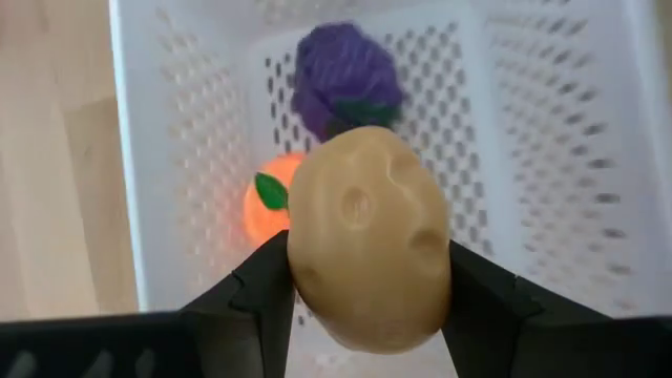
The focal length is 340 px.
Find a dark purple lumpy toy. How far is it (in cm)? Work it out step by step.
Location: (349, 96)
Opposite edges: (295, 89), (392, 67)
Size in pixels = √((392 − 295)² + (89 − 67)²) = 99 px
True size ≈ 4.3 cm
Distance from the camera = focal length × true size ÷ size in pixels = 340 × 4.3 ÷ 99 = 14.8 cm
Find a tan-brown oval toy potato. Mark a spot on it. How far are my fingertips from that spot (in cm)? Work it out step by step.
Where the fingertips would meet: at (370, 251), depth ≈ 11.0 cm
Tan-brown oval toy potato: at (370, 261), depth ≈ 7.7 cm
Ahead = object depth − fingertip depth = 7.7 − 11.0 = -3.3 cm
Right of the fingertips ≈ -0.3 cm
Down from the fingertips ≈ -0.3 cm
Total distance = √(ahead² + right² + down²) = √((-3.3)² + (-0.3)² + (-0.3)²) = 3.3 cm
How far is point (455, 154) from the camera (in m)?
0.17
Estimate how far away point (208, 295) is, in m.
0.07
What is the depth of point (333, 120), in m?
0.14
